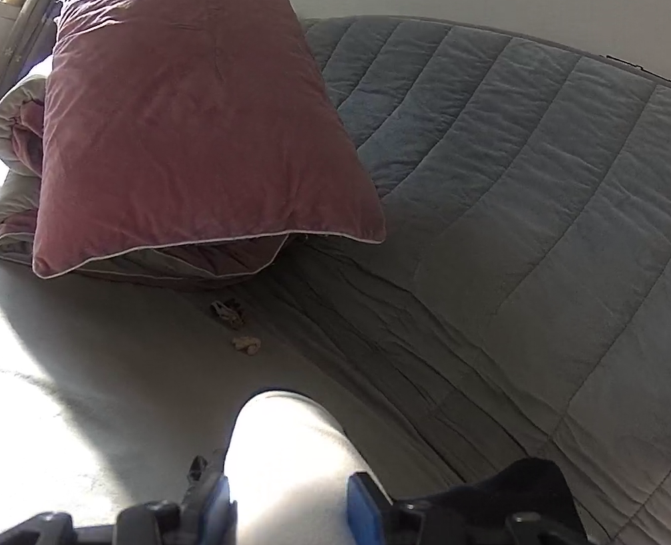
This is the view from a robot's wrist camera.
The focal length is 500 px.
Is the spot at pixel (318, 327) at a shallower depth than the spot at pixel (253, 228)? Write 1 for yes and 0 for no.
0
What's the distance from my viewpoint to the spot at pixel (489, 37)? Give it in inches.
32.7
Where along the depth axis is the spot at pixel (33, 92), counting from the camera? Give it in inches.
22.5
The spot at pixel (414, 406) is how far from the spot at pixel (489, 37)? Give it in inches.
26.6
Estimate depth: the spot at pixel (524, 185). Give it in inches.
26.9
